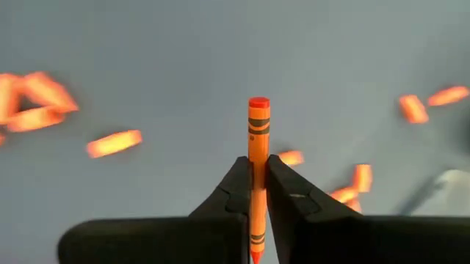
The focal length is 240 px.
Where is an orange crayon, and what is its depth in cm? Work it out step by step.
Location: (31, 119)
Opposite edges: (33, 108), (37, 128)
Size in pixels = √((37 − 33)² + (128 − 108)²) = 20 px
Actual size ≈ 1.1 cm
Distance = focal length × actual size / size in pixels = 240 × 1.1 / 20 = 13.2 cm
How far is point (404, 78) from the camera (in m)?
0.20
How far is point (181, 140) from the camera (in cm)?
16.2
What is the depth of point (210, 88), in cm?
15.4
